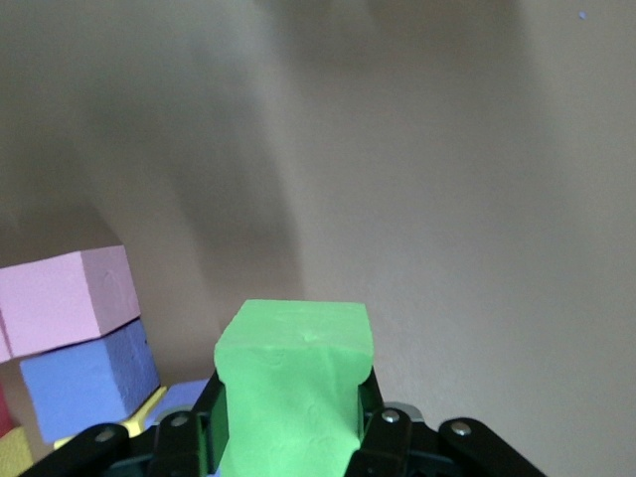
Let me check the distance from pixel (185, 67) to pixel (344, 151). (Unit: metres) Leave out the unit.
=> 0.149
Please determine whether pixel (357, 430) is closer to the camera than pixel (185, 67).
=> yes
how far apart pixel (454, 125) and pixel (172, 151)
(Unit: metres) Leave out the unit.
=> 0.237
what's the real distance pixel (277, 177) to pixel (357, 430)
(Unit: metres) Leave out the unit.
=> 0.224
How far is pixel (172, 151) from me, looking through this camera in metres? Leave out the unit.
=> 0.317
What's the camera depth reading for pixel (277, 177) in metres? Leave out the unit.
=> 0.320
